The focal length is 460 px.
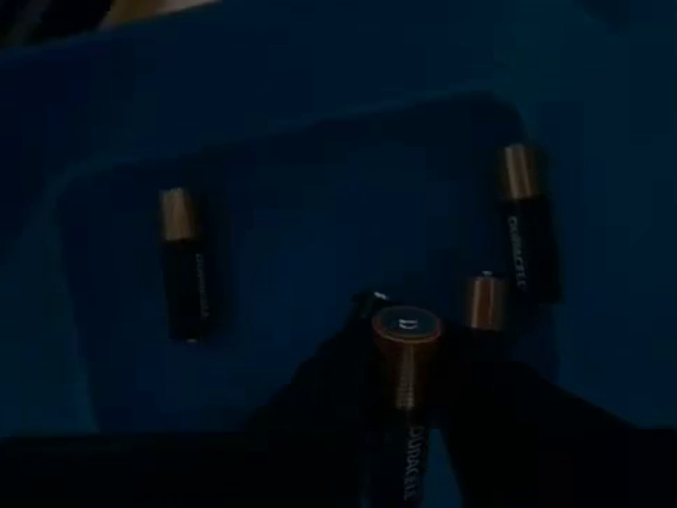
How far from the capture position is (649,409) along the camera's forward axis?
13.4cm

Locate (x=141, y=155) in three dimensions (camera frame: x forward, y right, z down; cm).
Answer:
(15.5, -6.5, -3.3)

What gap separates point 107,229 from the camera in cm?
15.8

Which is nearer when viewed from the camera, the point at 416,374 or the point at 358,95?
the point at 416,374

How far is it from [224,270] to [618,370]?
0.426ft

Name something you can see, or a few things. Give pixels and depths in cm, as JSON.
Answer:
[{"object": "copper-topped battery", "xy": [399, 346], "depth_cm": 8.9}]

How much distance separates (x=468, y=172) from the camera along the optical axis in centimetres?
14.2

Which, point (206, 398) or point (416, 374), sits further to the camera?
point (206, 398)

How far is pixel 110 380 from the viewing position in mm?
161

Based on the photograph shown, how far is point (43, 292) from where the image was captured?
0.529ft

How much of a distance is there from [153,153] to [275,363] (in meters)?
0.081

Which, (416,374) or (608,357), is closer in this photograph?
(416,374)

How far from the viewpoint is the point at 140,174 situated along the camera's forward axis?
15.5cm

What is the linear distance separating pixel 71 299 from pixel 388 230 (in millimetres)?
112

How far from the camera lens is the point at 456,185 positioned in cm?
14.3

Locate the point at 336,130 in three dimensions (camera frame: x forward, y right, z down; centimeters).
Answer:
(14.8, 0.0, -4.0)

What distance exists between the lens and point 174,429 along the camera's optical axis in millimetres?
158

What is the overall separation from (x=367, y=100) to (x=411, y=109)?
0.046 feet
